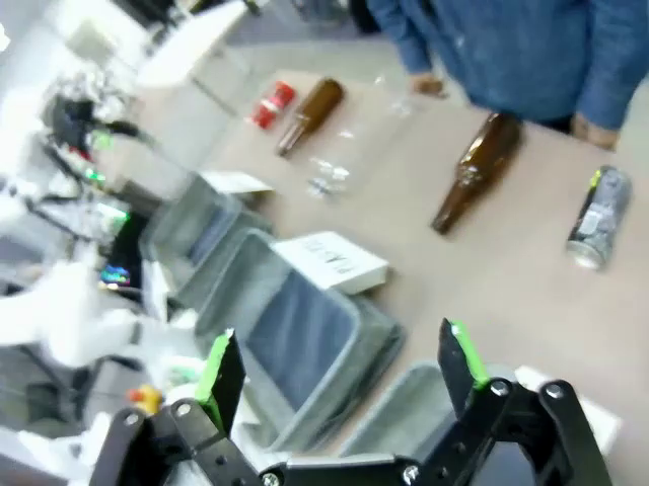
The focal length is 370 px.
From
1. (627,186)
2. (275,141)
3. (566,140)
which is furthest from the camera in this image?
(275,141)

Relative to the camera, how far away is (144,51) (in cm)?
431.7

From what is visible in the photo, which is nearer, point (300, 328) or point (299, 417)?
point (299, 417)

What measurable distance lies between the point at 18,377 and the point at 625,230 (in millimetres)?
3575

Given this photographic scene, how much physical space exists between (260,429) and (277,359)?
12.4cm

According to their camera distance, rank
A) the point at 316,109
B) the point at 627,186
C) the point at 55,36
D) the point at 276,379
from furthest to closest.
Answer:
the point at 55,36
the point at 316,109
the point at 276,379
the point at 627,186

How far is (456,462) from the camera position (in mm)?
71

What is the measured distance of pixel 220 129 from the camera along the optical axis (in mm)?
2855

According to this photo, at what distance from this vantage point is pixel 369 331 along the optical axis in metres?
0.399

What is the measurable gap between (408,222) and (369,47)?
2176 mm

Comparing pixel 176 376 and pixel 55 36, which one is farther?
pixel 55 36

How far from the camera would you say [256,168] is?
81.4 cm

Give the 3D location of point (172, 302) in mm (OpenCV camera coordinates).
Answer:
(-274, 93, 628)

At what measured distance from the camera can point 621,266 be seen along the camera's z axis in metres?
0.318

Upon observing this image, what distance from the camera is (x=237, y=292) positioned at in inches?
23.69

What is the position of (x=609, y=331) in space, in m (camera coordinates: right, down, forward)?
(0.302, 0.086, 0.303)

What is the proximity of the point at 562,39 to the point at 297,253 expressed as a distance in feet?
1.489

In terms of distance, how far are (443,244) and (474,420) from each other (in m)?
0.411

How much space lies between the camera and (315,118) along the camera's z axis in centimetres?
70.7

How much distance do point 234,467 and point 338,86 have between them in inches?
29.17

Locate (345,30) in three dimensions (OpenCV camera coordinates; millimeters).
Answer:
(158, -1698, 2510)

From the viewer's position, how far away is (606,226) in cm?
31.1

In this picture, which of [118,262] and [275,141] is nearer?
[275,141]
